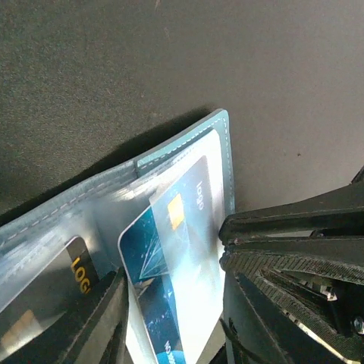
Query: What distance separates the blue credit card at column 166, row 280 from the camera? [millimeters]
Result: 101 mm
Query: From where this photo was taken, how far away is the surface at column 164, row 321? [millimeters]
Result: 104 mm
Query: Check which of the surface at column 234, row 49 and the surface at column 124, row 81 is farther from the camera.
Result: The surface at column 234, row 49
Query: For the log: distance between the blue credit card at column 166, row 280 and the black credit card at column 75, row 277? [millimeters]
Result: 33 mm
